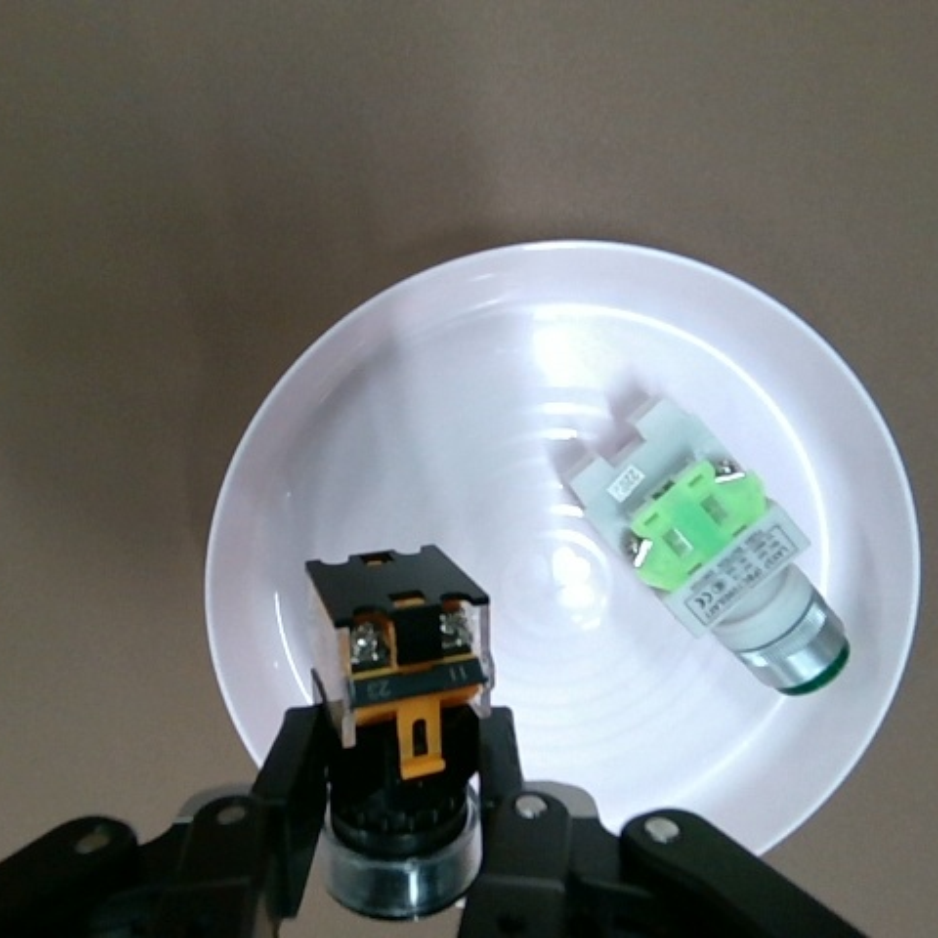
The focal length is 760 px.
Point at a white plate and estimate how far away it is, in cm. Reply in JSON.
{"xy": [432, 419], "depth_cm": 19.9}
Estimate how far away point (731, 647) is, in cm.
19.3
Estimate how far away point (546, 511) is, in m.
0.206
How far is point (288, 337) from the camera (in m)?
0.198
